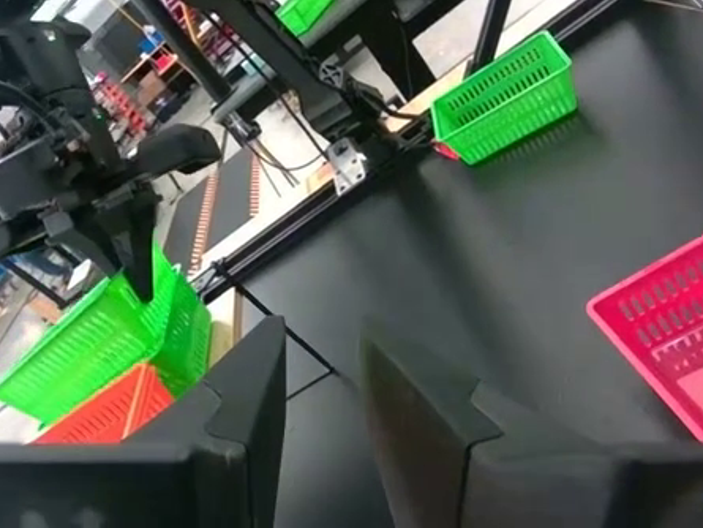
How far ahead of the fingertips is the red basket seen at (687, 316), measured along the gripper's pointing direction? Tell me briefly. 19.8 cm more.
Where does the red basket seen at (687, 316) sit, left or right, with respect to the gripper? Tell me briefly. Easy: right.
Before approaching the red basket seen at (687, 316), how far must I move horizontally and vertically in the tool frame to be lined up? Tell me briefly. Move the gripper 25.7 cm right and 9.9 cm down.
